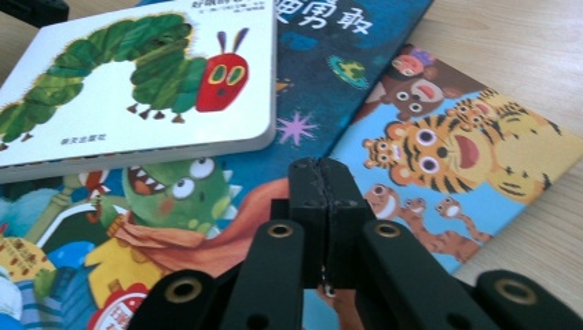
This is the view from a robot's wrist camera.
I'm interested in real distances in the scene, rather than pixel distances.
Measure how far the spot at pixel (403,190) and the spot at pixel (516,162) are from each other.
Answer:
49 millimeters.
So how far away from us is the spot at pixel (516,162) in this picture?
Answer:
127 millimeters.
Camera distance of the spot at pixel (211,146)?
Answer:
142 millimeters.
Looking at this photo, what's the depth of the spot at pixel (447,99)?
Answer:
150 millimeters.
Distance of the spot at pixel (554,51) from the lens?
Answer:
179 millimeters.
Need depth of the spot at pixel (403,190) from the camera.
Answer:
131 millimeters.
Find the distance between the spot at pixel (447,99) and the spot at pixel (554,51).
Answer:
91 millimeters.
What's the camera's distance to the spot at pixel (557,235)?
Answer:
129 millimeters.
